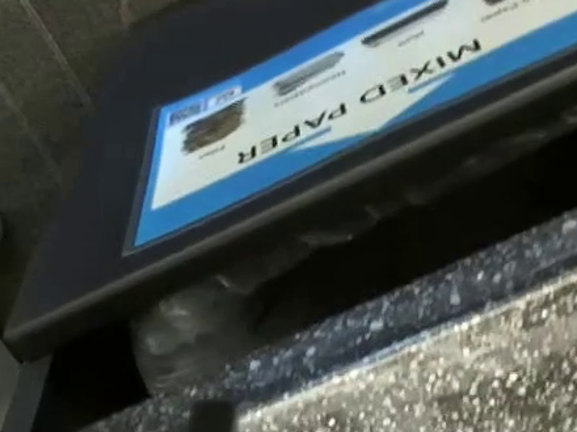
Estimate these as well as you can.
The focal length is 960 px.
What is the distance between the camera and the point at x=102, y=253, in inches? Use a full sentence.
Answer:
In this image, the depth of the point at x=102, y=253 is roughly 20.7 in.
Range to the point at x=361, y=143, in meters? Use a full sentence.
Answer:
From the viewpoint of this photo, the point at x=361, y=143 is 0.490 m away.
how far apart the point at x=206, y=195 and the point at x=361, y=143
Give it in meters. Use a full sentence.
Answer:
The distance of the point at x=206, y=195 from the point at x=361, y=143 is about 0.092 m.
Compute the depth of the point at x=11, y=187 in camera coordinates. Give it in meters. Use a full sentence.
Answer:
The point at x=11, y=187 sits 1.196 m from the camera.
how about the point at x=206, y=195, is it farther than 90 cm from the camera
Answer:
no
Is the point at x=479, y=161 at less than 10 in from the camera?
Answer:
no
